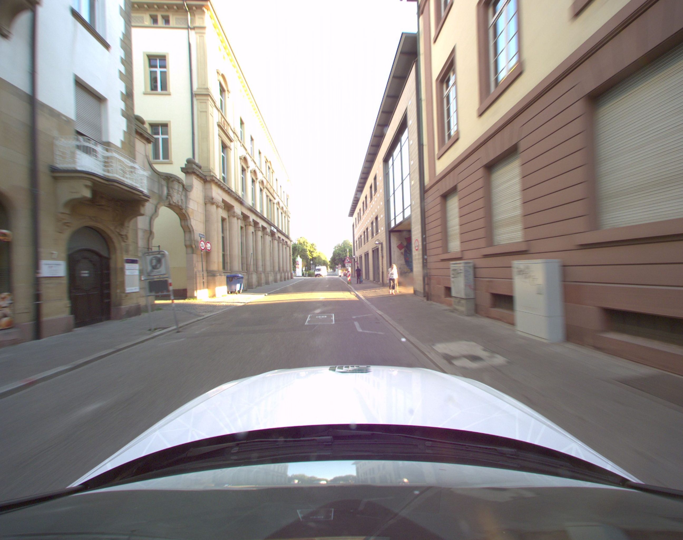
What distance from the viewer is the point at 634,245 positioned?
3.51 metres

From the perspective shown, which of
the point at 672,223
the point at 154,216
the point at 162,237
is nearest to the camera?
the point at 672,223

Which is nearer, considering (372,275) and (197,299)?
(197,299)

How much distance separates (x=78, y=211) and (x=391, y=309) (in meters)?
10.1

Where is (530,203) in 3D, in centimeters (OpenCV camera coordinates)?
(381, -134, 529)

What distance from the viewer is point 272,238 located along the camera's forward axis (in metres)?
33.3

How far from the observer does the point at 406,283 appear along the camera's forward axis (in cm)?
1945

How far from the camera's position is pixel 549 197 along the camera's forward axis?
4828mm

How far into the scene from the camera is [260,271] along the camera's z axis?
25.8 m

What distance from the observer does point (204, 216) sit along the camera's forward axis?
50.8ft

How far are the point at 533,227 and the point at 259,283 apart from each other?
24.1m

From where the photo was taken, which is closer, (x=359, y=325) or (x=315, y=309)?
(x=359, y=325)

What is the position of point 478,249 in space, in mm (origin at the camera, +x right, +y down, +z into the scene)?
(3741, -538, 7222)

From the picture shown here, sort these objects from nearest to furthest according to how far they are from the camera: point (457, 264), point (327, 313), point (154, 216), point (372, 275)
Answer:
point (457, 264)
point (327, 313)
point (154, 216)
point (372, 275)

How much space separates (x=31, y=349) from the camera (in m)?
5.36

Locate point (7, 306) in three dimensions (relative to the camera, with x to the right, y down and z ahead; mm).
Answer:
(-7668, 856, 5786)

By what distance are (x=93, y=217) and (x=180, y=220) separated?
8.06m

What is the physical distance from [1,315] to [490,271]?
37.8 feet

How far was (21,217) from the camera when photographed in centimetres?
597

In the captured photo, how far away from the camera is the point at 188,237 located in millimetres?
13980

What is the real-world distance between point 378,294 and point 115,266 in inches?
458

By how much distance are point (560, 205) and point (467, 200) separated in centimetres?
321

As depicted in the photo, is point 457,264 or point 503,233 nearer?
point 503,233
